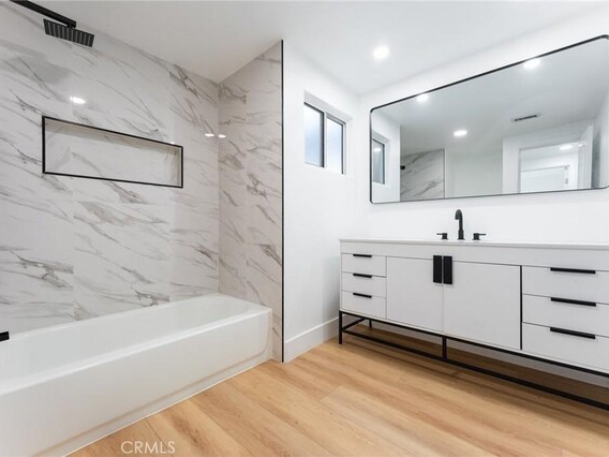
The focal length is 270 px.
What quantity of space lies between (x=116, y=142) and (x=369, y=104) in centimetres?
238

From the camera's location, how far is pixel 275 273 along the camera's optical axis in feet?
7.19

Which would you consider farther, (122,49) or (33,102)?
(122,49)

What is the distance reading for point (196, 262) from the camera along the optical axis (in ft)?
8.44

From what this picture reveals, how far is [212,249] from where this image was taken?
269 cm

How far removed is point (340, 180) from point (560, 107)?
1.67 m

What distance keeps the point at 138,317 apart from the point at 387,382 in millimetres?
1916

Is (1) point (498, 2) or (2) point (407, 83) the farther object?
(2) point (407, 83)

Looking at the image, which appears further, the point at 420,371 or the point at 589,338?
the point at 420,371

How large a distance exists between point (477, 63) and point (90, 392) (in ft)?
11.0

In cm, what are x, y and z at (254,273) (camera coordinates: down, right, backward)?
(38, -43, -235)

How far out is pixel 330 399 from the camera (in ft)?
5.49

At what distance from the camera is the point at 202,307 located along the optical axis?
2498 millimetres

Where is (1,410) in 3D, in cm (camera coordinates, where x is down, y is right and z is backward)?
(72, -120, -104)

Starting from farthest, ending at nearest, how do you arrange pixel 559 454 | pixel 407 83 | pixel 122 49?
pixel 407 83, pixel 122 49, pixel 559 454

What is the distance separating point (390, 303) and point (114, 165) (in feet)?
7.93

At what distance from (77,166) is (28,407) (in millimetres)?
1513

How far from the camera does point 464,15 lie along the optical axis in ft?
6.21

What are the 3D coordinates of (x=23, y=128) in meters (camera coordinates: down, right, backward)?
(-0.63, -1.78, -1.67)

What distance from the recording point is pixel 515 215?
210cm

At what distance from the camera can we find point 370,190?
2.86 meters

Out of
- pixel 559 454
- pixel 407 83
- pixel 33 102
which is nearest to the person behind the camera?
pixel 559 454

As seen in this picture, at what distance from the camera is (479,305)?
179 centimetres
